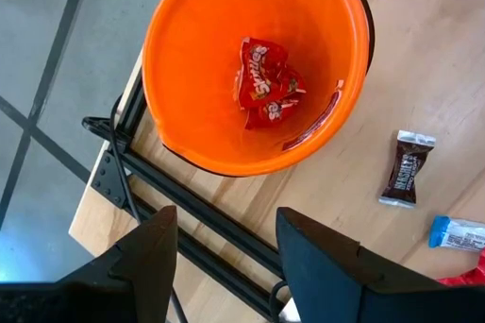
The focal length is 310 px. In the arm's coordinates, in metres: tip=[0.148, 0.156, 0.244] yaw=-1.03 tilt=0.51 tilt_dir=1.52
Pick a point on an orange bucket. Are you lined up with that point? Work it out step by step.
Orange bucket: pixel (320, 25)
Where the gripper would land: (306, 168)
Error right in the picture ≈ 0.018 m
Error up in the picture ≈ 0.121 m
Picture right, in the arm's axes = (cos(yaw), sin(yaw)) = (cos(-1.03), sin(-1.03)) = (0.515, -0.857)
Picture up, in the arm's axes = (-sin(yaw), cos(yaw)) = (0.857, 0.515)
Move = error right × picture right + error up × picture up = 0.018 × (0.515, -0.857) + 0.121 × (0.857, 0.515) = (0.113, 0.047) m
Goal = tip + move = (0.148, 0.156) + (0.113, 0.047) = (0.261, 0.203) m
Distance to move = √(0.113² + 0.047²) = 0.122 m
Lined up (within 0.02 m)? 0.122 ≥ 0.02, so no
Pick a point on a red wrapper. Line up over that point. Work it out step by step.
Red wrapper: pixel (483, 276)
Where the gripper would land: (306, 168)
Error right in the picture ≈ 0.156 m
Error up in the picture ≈ -0.092 m
Picture right, in the arm's axes = (cos(yaw), sin(yaw)) = (cos(-1.03), sin(-1.03)) = (0.515, -0.857)
Picture up, in the arm's axes = (-sin(yaw), cos(yaw)) = (0.857, 0.515)
Move = error right × picture right + error up × picture up = 0.156 × (0.515, -0.857) + (-0.092) × (0.857, 0.515) = (0.001, -0.181) m
Goal = tip + move = (0.148, 0.156) + (0.001, -0.181) = (0.149, -0.025) m
Distance to move = √(0.001² + (-0.181)²) = 0.181 m
Lined up before moving (within 0.02 m)? 0.181 ≥ 0.02, so no
